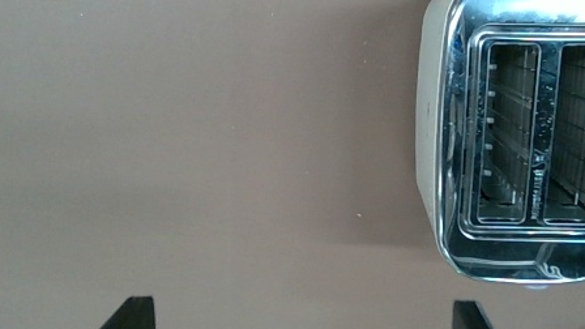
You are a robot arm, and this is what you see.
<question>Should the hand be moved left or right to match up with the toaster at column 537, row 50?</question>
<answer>Right</answer>
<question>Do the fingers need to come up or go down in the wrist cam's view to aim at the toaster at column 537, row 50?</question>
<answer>Up</answer>
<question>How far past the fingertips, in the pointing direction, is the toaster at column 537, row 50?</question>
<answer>Approximately 21.6 centimeters</answer>
